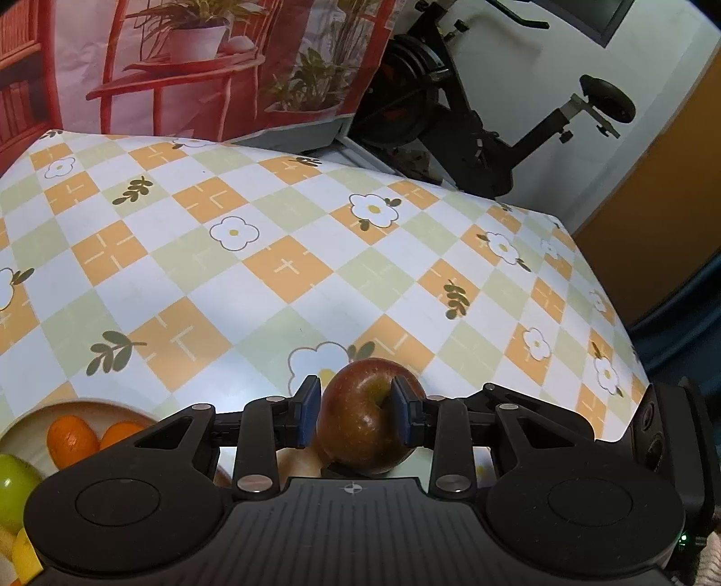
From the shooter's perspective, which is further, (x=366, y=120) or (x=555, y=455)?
(x=366, y=120)

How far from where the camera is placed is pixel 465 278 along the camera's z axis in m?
0.34

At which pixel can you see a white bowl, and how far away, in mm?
[104,406], 143 mm

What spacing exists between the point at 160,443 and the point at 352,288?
22.1 cm

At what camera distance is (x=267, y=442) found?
7.8cm

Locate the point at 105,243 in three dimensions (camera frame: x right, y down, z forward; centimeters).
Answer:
(-21.0, -5.2, 22.6)

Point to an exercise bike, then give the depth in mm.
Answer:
(473, 113), 903 mm

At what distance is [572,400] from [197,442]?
0.36 m

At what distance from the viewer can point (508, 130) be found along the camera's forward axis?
1.16 m

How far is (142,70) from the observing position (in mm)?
458

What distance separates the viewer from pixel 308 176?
360mm

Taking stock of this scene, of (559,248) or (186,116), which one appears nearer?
(559,248)

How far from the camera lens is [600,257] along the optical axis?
2.370ft

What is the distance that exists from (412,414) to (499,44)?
1507 millimetres

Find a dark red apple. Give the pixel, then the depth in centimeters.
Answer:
(361, 424), 15.3 centimeters

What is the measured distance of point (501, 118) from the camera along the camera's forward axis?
1.15 m

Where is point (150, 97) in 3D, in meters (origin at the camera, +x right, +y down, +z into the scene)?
(-0.436, -0.446, 0.525)

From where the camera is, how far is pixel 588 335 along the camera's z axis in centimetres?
37.2

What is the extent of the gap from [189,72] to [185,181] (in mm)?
505

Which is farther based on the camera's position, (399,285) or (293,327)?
(399,285)
